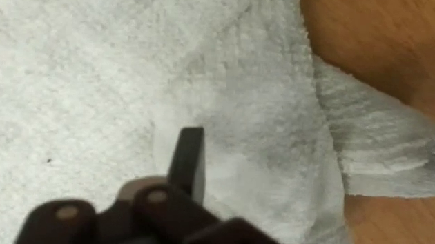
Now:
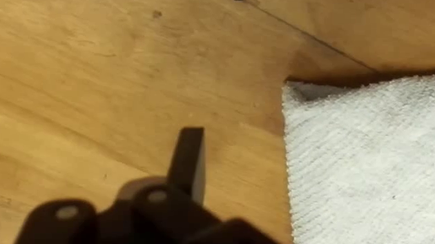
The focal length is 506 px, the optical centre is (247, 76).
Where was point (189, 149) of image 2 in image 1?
on the gripper
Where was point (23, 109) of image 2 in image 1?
out of view
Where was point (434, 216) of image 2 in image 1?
hidden
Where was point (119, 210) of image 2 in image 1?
on the gripper
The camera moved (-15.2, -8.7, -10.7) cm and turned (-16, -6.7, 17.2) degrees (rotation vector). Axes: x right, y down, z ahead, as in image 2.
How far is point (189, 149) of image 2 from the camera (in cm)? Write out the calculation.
Same point in image 1: it moves with the camera, so can't triangulate
Estimated depth ≈ 13.9 cm
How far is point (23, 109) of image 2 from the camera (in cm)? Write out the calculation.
Same point in image 1: out of view, so can't triangulate
Estimated depth ≈ 33.0 cm
